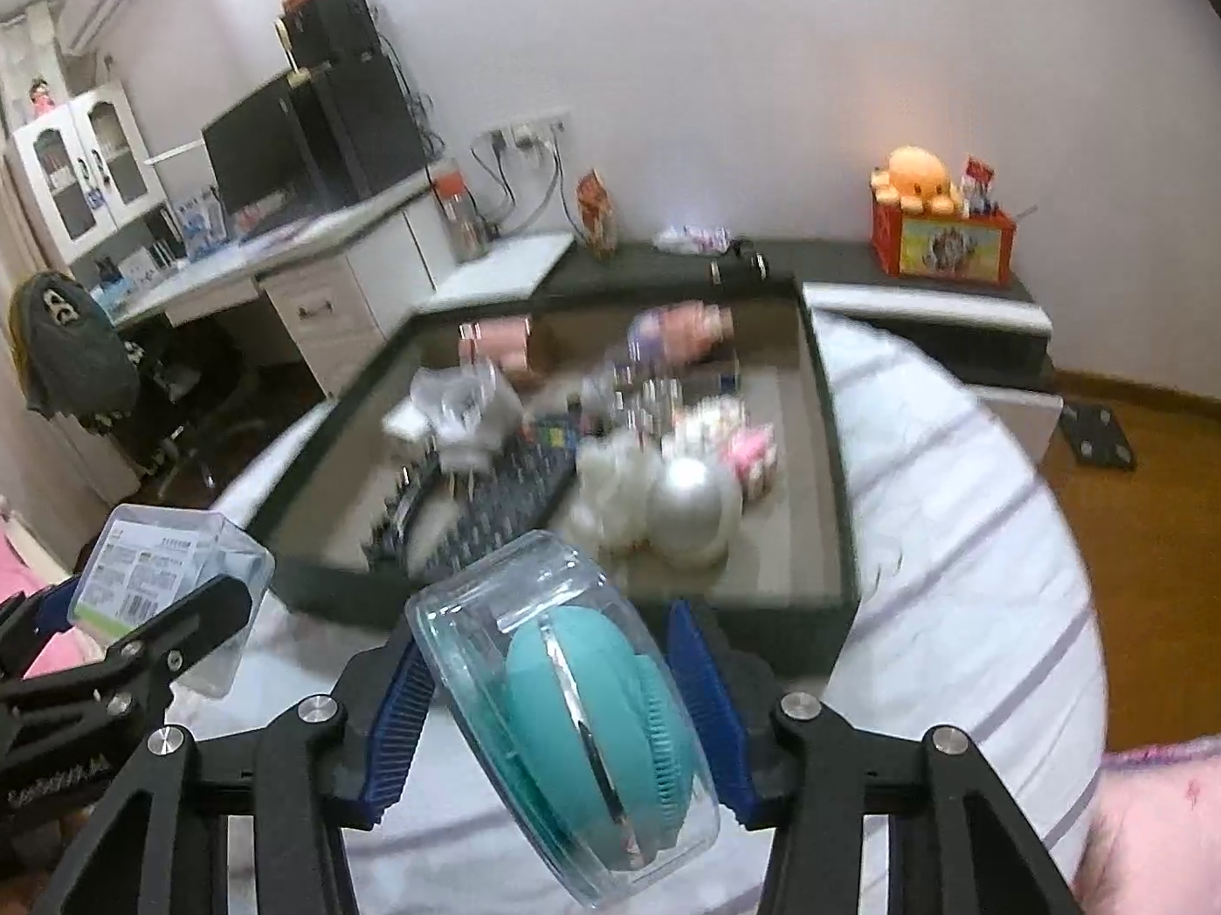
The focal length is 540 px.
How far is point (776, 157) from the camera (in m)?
1.059
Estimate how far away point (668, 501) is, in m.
0.215
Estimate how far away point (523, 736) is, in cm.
7.8
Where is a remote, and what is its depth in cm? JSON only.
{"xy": [478, 503], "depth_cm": 27.1}
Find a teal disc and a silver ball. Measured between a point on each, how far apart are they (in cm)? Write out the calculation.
Teal disc: pixel (591, 712), depth ≈ 7.7 cm
Silver ball: pixel (692, 512), depth ≈ 21.0 cm
Gap across the image ≈ 5.3 cm
Depth gap = 21.0 − 7.7 = 13.3 cm
Total distance = √(gap across the image² + depth gap²) = √(5.3² + 13.3²) = 14.3 cm
